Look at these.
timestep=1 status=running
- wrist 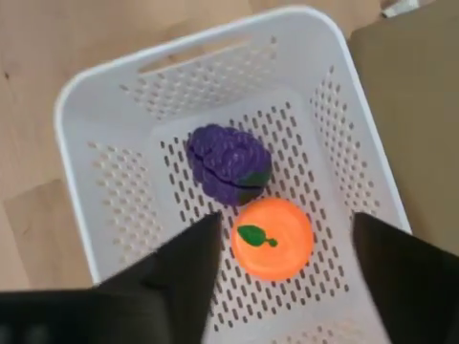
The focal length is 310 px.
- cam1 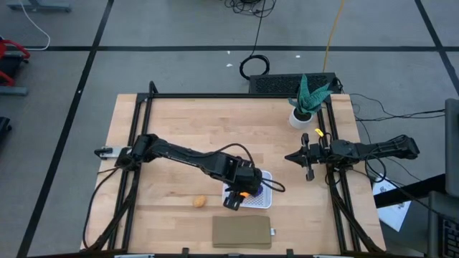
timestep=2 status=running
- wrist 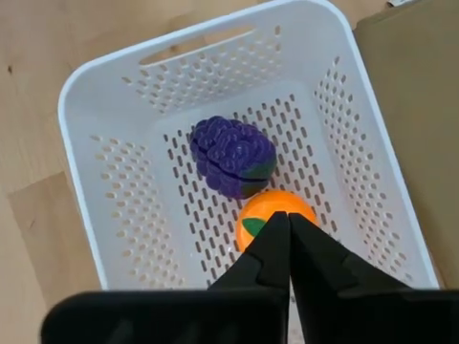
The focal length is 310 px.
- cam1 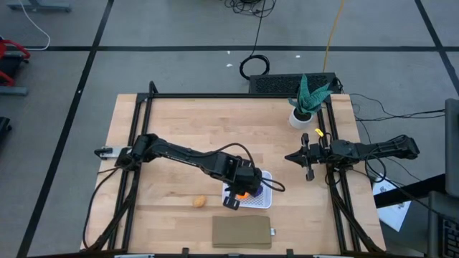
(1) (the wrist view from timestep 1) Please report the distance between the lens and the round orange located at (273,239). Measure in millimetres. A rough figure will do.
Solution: The round orange located at (273,239) sits 180mm from the camera.
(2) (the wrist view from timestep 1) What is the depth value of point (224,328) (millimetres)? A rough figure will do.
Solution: Point (224,328) lies at roughly 225mm from the camera.
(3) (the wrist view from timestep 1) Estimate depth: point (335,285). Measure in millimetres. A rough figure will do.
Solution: The depth of point (335,285) is 220mm.
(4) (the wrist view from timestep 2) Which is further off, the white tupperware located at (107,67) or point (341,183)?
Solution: Between the white tupperware located at (107,67) and point (341,183), the one lying at greater depth is point (341,183).
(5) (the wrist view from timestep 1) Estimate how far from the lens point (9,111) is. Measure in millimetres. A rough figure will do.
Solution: The camera sees point (9,111) at a depth of 262mm.
